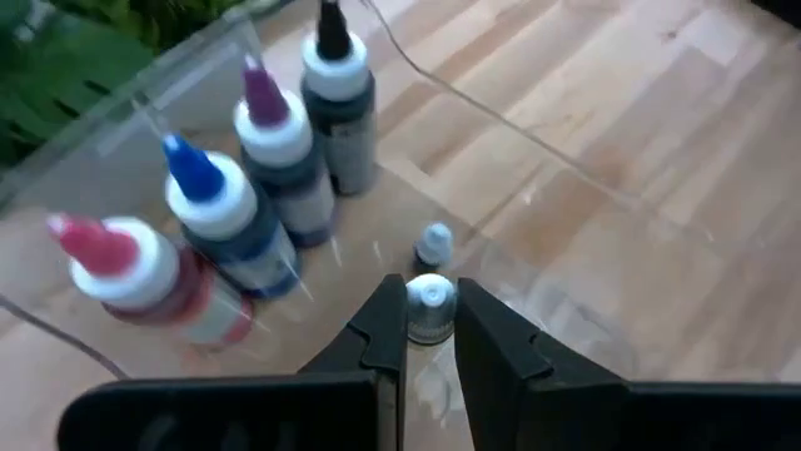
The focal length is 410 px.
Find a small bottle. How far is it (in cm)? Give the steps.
Position in the image: (232, 227)
Opposite edges: (193, 246), (254, 188)
Size in the image = √((254 - 193)² + (246 - 188)²) = 84 px
Physical size ≈ 3.1 cm
Depth = focal length × physical size / size in the image = 410 × 3.1 / 84 = 15.1 cm
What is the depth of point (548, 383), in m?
0.06
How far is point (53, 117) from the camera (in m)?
0.14
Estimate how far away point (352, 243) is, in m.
0.24
